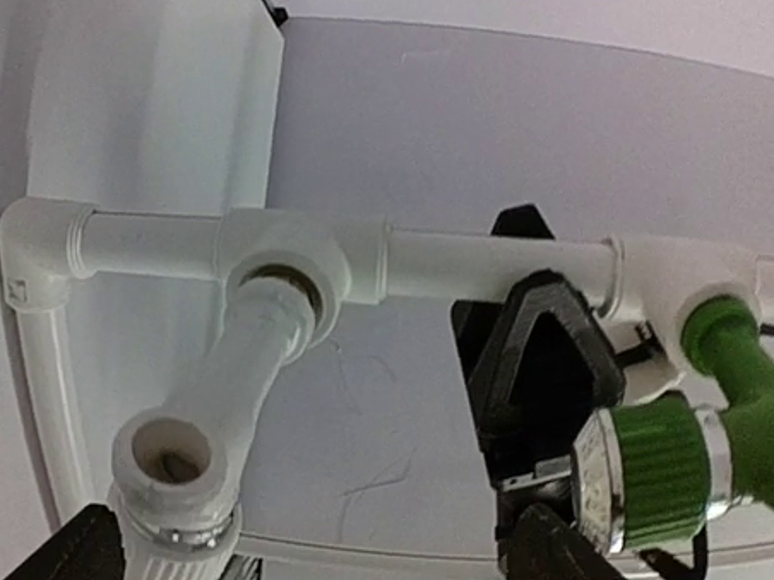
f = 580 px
Drawing a vertical line through the tee outlet at (288, 274), how many of the green knob at (660, 471) and the tee outlet at (288, 274) lie strictly to its left in the picture: none or one?
=> None.
Which of the green knob at (660, 471) or the tee outlet at (288, 274) leaves more empty space between itself and the top of the image?
=> The green knob.
If the aim is to nudge the green faucet at (757, 421) so it ends up nearer the white faucet at (209, 437), should the gripper contact the green faucet at (757, 421) on its left or right side from the camera's perspective?
=> Right.
Which side edge of the image is the green knob at (660, 471) not close to, left or right?
=> Left.
Suppose you stand behind the camera facing the same way. Which shoulder, left or right, is the white faucet at (209, 437) closer to?
=> Left.
